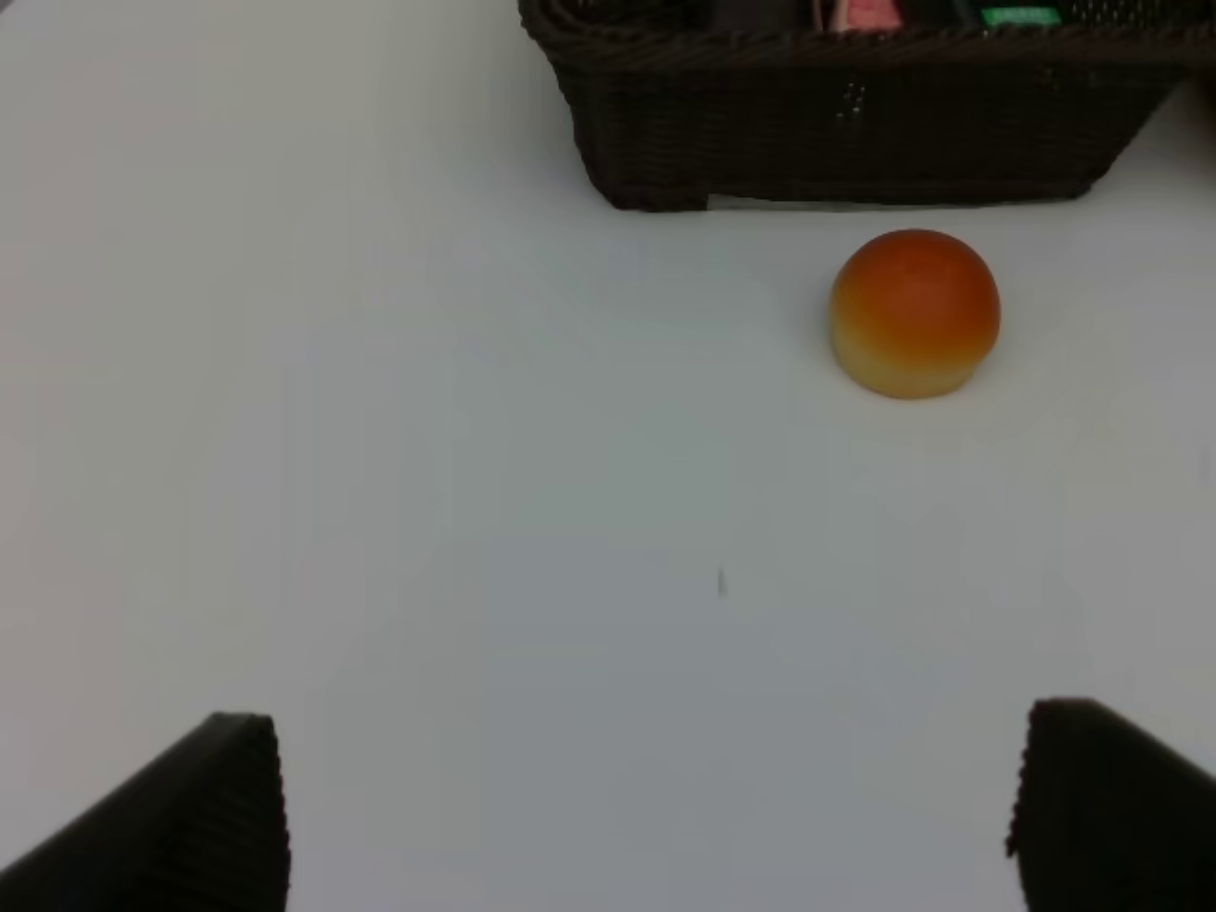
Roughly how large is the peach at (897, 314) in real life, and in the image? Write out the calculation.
Actual span ≈ 6.5 cm
Opposite edges: (829, 314), (1000, 314)
Span in the image = 1000 - 829 = 171 px
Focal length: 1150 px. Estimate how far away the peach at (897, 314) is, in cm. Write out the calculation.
Distance from the camera = focal length · actual span / span in the image = 1150 · 6.5 / 171 = 43.7 cm
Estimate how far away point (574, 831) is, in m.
0.363
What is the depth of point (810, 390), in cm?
47.0
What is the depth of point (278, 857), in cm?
12.0
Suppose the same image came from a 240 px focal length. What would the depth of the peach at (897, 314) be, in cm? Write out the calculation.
Distance from the camera = focal length · actual span / span in the image = 240 · 6.5 / 171 = 9.1 cm
